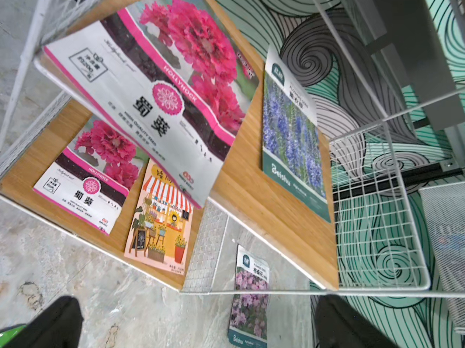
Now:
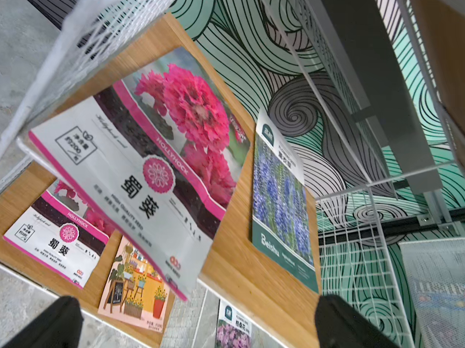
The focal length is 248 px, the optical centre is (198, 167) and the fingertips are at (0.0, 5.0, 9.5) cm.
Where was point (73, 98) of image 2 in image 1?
[80, 23]
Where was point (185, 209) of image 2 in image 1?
[195, 132]
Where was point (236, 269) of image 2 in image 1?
[248, 191]
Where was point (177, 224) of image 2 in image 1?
[188, 144]
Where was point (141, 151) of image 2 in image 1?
[149, 76]
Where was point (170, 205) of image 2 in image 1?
[181, 127]
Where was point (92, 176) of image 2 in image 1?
[105, 93]
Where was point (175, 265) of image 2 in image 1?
[188, 179]
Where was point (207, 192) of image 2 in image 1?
[216, 119]
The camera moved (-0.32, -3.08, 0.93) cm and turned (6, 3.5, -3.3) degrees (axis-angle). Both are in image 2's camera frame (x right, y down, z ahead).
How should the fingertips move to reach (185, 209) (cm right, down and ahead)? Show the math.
Same point in image 1: (195, 132)
Lens distortion: small, but non-square pixels can throw off triangulation
Depth by eye ≈ 16.1 cm
Right of the camera = (x - centre x) × depth / focal length = (185 - 198) × 16.1 / 248 = -0.8 cm
Down from the camera = (y - centre y) × depth / focal length = (209 - 167) × 16.1 / 248 = 2.7 cm
From the fingertips = (right, down, depth) - fingertips = (-0.8, 2.7, 16.1) - (0.0, 5.0, 9.5) = (-0.8, -2.3, 6.6) cm
If I closed now, would that point be between the fingertips? no
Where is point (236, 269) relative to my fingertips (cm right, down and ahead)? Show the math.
Same point in image 1: (248, 191)
Lens distortion: small, but non-square pixels can throw off triangulation
Depth by eye ≈ 18.4 cm
Right of the camera ≈ 2.8 cm
Down from the camera ≈ 7.1 cm
From the fingertips = (right, down, depth) - fingertips = (2.8, 7.1, 18.4) - (0.0, 5.0, 9.5) = (2.8, 2.1, 8.9) cm
If I closed now, would that point be between the fingertips? no
